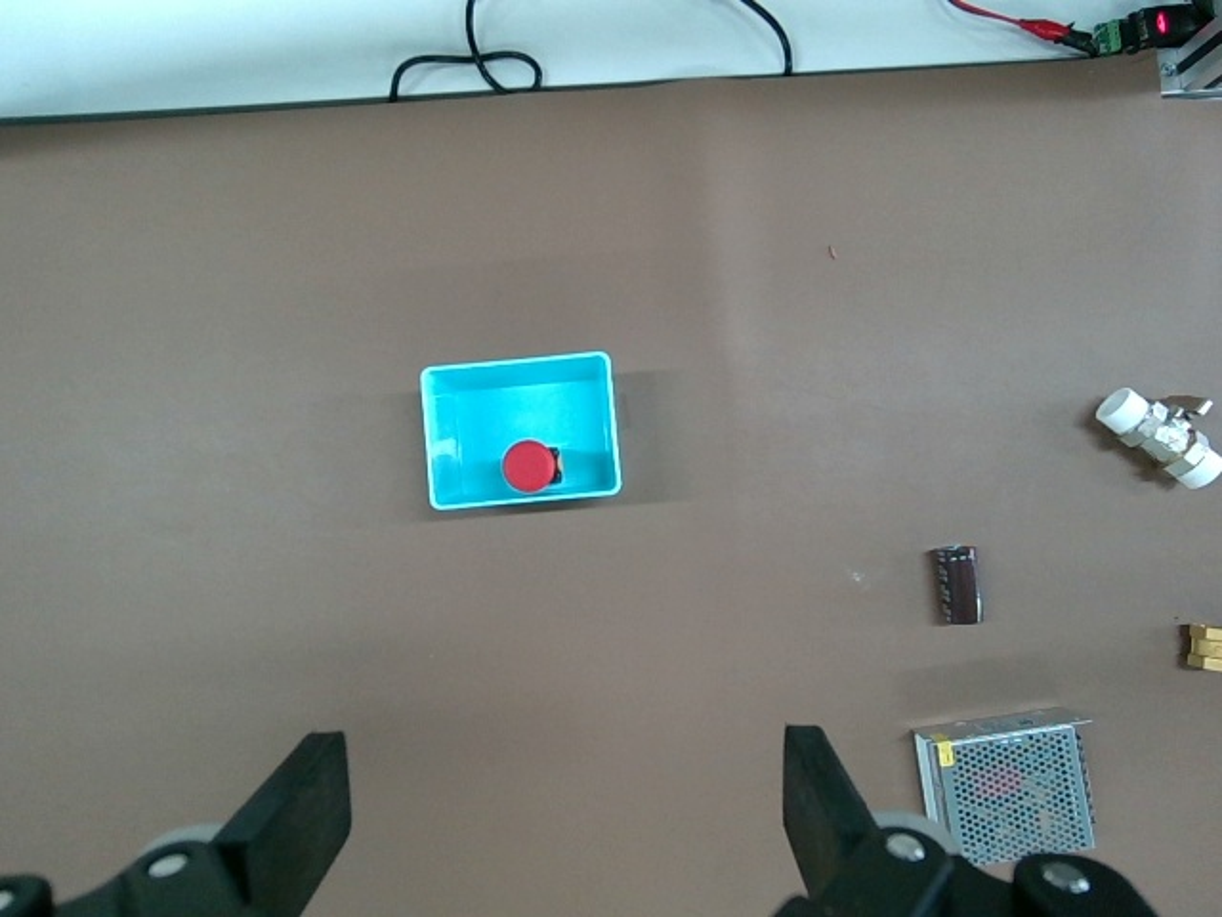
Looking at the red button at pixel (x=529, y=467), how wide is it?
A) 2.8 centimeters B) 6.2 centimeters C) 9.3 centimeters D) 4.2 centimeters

D) 4.2 centimeters

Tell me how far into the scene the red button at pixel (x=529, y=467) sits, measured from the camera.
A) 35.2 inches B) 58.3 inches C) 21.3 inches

C) 21.3 inches

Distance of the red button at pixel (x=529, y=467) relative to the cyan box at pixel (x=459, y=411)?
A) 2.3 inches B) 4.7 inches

B) 4.7 inches

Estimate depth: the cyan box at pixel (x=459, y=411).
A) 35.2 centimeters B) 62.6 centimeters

B) 62.6 centimeters

